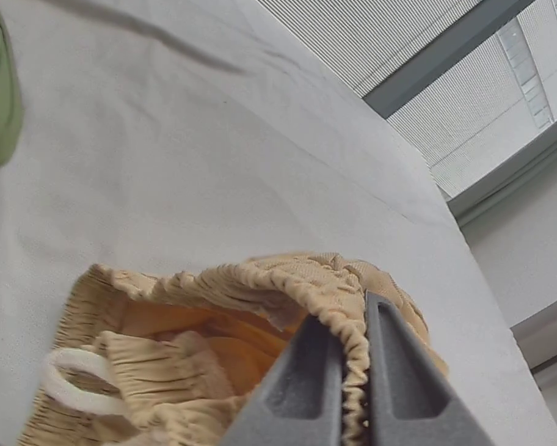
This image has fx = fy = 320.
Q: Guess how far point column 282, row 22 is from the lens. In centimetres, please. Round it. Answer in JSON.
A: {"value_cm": 105}
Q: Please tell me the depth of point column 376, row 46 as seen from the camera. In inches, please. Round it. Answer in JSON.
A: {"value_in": 46}
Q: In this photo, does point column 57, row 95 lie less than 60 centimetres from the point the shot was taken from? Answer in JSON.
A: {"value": true}
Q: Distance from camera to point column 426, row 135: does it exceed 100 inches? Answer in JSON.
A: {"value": false}
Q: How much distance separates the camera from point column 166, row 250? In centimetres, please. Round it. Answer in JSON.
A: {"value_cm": 28}
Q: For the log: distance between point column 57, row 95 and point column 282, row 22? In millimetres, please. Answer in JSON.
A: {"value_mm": 1044}
